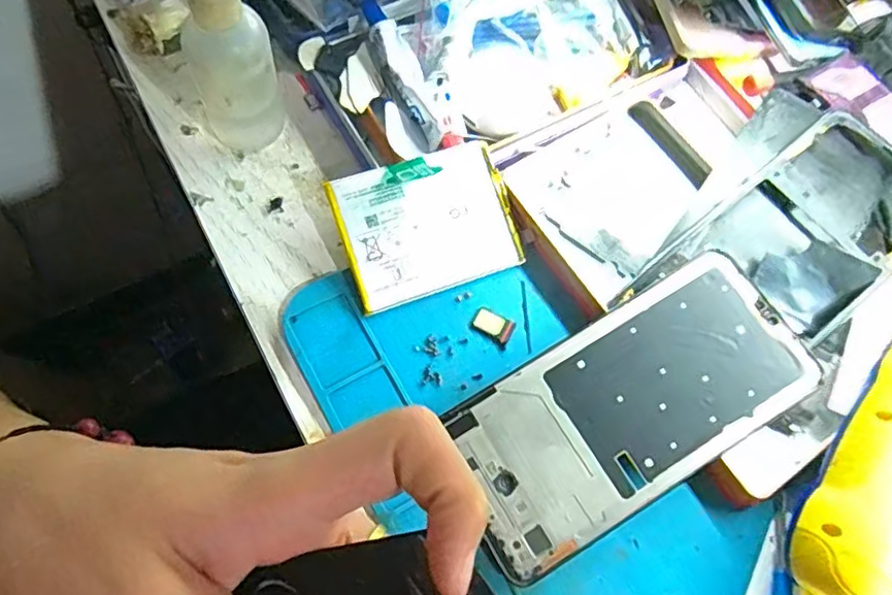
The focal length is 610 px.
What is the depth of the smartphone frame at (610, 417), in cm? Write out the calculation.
Endpoints: (487, 539), (794, 335)
Real span ≈ 15.1 cm
Span in pixels = √((794 - 487)² + (539 - 335)²) = 369 px
Depth = focal length × real span / span in pixels = 610 × 15.1 / 369 = 25.0 cm
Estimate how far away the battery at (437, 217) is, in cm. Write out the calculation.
Endpoints: (344, 250), (505, 198)
Real span ≈ 7.8 cm
Span in pixels = √((505 - 344)² + (250 - 198)²) = 169 px
Depth = focal length × real span / span in pixels = 610 × 7.8 / 169 = 28.2 cm
